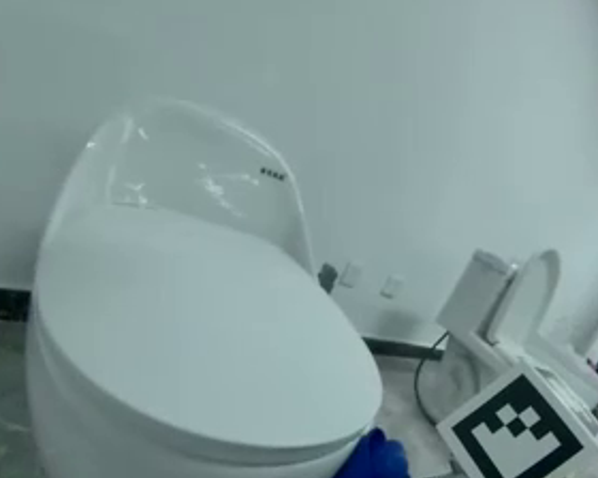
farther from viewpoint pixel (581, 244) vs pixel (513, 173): pixel (581, 244)
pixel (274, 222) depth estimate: 0.64 m
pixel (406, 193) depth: 1.25 m
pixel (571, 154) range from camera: 1.68 m
